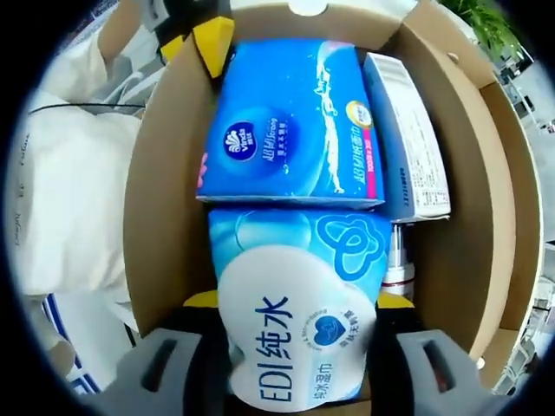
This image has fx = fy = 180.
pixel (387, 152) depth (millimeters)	89
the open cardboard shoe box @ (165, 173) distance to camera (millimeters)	72
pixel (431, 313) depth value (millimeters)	79
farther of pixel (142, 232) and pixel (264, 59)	pixel (264, 59)
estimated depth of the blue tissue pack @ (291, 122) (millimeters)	80
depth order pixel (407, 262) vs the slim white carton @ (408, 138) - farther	pixel (407, 262)
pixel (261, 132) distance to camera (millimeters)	80
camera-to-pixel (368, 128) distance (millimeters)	83
